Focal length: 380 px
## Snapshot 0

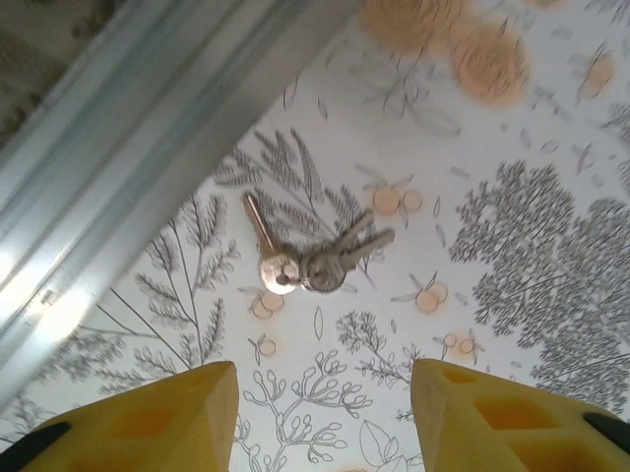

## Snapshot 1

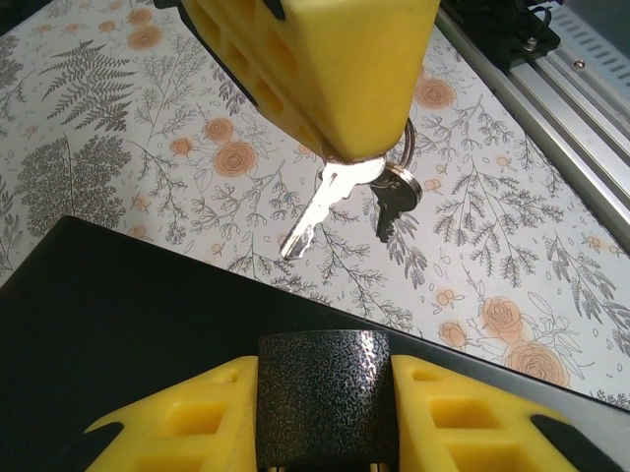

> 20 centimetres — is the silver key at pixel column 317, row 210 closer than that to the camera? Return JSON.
{"answer": true}
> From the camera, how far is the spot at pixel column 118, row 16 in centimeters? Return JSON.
{"answer_cm": 45.8}
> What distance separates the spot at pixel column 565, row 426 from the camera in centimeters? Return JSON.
{"answer_cm": 6.1}
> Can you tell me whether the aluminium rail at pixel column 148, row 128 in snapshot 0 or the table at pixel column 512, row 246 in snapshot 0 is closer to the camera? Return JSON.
{"answer": "aluminium rail"}
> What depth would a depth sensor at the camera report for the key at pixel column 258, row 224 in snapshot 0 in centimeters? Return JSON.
{"answer_cm": 14.7}
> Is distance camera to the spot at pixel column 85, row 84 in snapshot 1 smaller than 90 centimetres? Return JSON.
{"answer": true}
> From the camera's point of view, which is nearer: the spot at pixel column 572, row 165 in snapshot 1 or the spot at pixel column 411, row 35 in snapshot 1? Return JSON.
{"answer": "spot at pixel column 411, row 35 in snapshot 1"}
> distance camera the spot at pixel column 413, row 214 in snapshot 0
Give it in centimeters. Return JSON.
{"answer_cm": 15.8}
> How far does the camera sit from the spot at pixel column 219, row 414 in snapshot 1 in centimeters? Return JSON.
{"answer_cm": 6.8}
